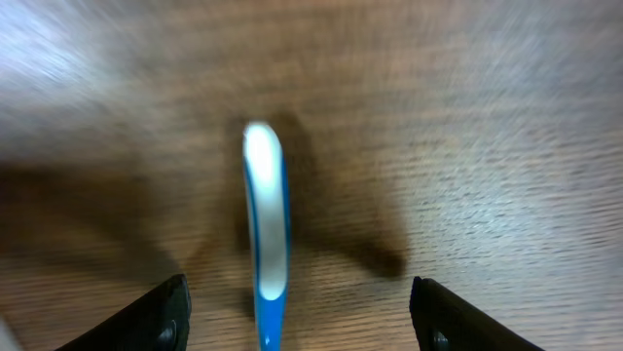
To land the fingertips on the toothbrush seen at (265, 165), translate the gripper 1.0 centimetres to the left, 4.3 centimetres up and 0.6 centimetres back.
